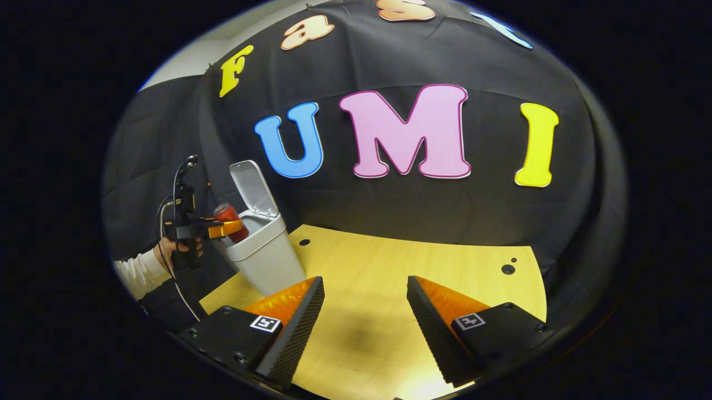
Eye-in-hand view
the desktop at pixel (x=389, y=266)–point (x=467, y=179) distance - 42 centimeters
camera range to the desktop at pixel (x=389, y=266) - 59 centimeters
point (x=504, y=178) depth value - 40 centimeters
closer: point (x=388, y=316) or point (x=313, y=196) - point (x=388, y=316)
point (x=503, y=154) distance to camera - 37 centimeters
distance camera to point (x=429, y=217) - 60 centimeters
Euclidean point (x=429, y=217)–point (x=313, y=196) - 48 centimeters
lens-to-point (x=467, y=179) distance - 46 centimeters
